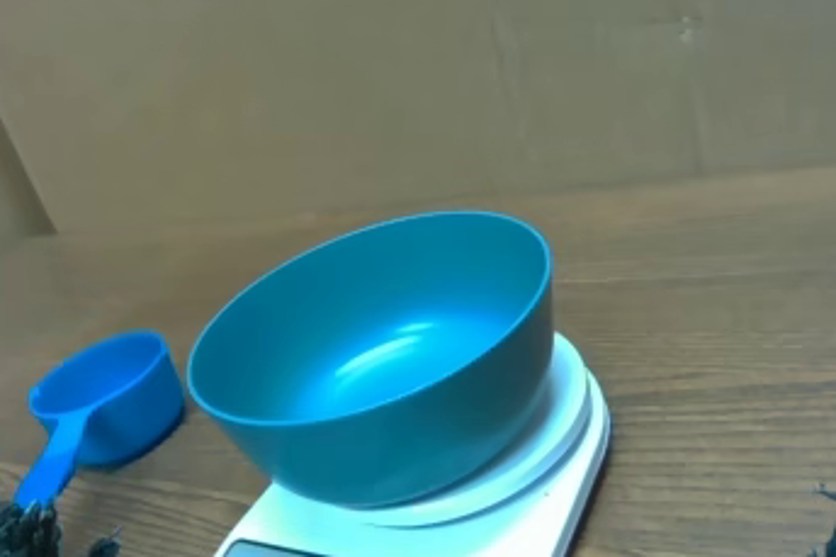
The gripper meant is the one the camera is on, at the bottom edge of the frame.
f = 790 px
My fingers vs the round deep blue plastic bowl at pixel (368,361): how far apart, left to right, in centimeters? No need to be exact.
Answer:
Left 4 cm
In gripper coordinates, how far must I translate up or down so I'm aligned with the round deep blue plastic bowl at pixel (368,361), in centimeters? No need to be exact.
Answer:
Down 15 cm
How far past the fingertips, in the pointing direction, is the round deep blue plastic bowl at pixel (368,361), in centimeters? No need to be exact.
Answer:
29 cm
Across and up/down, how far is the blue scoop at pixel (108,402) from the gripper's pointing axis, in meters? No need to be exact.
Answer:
Left 0.20 m, down 0.20 m
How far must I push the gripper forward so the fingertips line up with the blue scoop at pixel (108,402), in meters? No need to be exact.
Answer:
0.31 m
